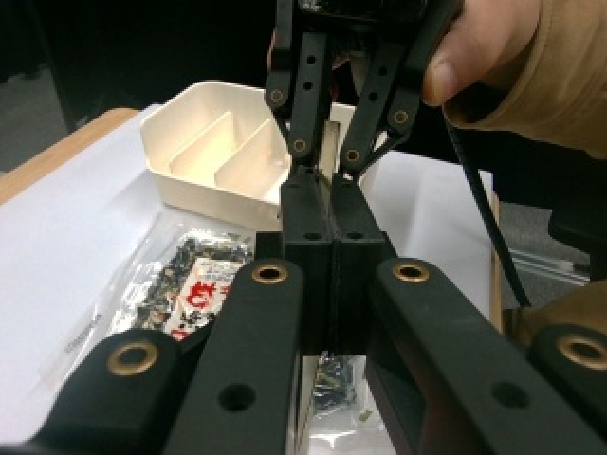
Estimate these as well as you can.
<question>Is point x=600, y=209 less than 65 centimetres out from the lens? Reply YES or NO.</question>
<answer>YES</answer>
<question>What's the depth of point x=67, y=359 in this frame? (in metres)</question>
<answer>0.300 metres</answer>
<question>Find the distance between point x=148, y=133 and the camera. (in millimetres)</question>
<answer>408 millimetres</answer>
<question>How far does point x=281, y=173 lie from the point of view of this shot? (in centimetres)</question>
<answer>49.5 centimetres</answer>
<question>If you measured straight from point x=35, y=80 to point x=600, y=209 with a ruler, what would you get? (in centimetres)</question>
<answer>268.6 centimetres</answer>
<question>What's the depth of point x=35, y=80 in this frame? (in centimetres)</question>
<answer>224.4 centimetres</answer>
